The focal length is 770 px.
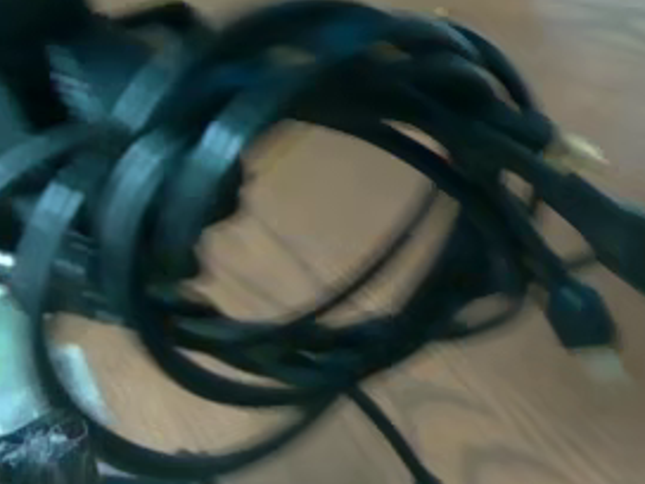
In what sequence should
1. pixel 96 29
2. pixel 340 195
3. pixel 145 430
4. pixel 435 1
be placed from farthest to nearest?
1. pixel 435 1
2. pixel 340 195
3. pixel 145 430
4. pixel 96 29

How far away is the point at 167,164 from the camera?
14.9 cm

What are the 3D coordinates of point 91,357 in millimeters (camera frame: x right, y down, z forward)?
(-272, 137, 1002)

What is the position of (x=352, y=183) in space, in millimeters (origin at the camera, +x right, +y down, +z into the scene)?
(39, -70, 927)

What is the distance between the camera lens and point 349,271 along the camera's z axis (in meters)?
0.809

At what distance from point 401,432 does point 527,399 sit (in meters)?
0.109

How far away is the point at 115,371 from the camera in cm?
94.6

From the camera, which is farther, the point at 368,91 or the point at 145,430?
the point at 145,430

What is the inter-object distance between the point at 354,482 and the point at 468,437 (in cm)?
10.0

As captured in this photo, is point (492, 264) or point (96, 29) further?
point (96, 29)

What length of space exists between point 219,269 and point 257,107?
2.728 feet

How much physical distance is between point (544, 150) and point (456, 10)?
991 millimetres

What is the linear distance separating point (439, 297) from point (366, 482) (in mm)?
456

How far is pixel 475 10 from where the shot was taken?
105.3 centimetres

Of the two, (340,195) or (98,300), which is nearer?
(98,300)

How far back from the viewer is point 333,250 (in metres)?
0.854

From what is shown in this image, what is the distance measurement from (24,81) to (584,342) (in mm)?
156

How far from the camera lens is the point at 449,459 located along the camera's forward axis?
57.7 cm

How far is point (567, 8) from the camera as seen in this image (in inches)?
36.01

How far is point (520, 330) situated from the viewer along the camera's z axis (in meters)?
0.618

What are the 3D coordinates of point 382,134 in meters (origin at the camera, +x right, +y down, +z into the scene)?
(0.013, -0.023, 0.160)

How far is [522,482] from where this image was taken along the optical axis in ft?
1.728

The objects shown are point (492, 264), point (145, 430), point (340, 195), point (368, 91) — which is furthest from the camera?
point (340, 195)
